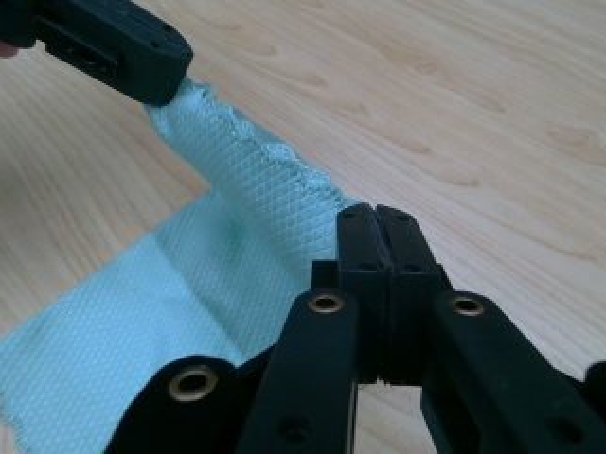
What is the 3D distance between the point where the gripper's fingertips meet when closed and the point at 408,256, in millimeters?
31

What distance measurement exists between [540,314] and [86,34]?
0.201 metres

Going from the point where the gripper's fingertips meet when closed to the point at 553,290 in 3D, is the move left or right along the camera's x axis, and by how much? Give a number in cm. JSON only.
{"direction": "right", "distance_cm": 9.4}

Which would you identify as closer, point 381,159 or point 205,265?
point 205,265

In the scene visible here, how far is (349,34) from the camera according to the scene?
293 millimetres

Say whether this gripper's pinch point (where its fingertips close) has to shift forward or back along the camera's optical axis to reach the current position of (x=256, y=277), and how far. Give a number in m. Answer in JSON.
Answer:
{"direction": "forward", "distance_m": 0.082}

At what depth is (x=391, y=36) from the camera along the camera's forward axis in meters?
0.288

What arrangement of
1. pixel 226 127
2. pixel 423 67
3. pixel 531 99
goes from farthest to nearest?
1. pixel 423 67
2. pixel 531 99
3. pixel 226 127

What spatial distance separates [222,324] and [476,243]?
0.406ft

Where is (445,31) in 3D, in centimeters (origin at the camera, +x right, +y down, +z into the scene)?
(10.3, -14.1, 28.6)

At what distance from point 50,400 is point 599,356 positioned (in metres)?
0.224

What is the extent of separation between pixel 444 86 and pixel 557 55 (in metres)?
0.085

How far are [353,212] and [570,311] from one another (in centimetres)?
13.2

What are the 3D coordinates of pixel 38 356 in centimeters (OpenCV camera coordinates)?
(-11.2, 5.5, 18.3)

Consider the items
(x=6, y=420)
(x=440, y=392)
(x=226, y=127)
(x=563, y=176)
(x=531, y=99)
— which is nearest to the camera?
(x=440, y=392)

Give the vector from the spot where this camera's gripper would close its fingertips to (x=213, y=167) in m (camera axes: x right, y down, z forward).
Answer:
(-0.049, -0.029, 0.031)

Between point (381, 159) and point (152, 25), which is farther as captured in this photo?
point (381, 159)

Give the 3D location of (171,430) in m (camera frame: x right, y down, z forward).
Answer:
(-0.016, 0.025, 0.051)

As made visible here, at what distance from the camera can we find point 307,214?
0.106 meters

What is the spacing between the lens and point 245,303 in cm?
18.6

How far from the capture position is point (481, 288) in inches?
7.07

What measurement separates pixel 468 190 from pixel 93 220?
0.197 metres

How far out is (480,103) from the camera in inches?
9.61

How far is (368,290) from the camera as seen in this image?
2.95 inches

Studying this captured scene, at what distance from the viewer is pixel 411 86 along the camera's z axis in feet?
0.844

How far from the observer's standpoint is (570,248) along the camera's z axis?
0.185m

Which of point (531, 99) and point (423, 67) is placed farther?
point (423, 67)
